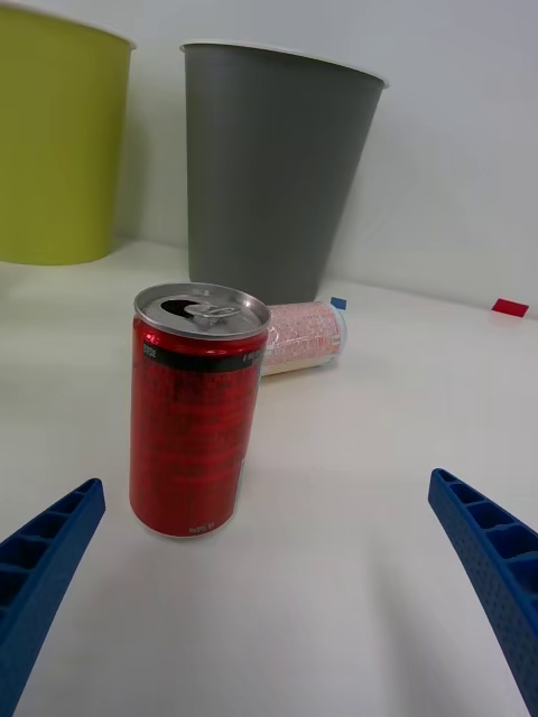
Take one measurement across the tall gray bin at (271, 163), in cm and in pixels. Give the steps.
Actual size ≈ 16.8 cm
Edge pixels: (187, 147), (346, 197)
Apparent size = √((346 − 187)² + (197 − 147)²) = 167 px
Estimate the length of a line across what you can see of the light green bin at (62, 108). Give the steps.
Actual size ≈ 22.4 cm
Edge pixels: (66, 20), (66, 263)
Apparent size = 263 − 20 = 243 px
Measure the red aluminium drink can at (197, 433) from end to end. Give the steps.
Actual size ≈ 11.1 cm
Edge pixels: (195, 534), (202, 283)
Apparent size = √((202 − 195)² + (534 − 283)²) = 251 px
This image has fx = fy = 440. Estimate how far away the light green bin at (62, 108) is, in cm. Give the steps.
Depth = focal length × actual size / apparent size = 440 × 22.4 / 243 = 40.6 cm
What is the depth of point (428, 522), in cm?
23.5
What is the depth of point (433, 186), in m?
0.552
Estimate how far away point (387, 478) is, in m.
0.261
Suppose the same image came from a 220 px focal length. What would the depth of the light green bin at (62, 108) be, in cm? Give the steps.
Depth = focal length × actual size / apparent size = 220 × 22.4 / 243 = 20.3 cm
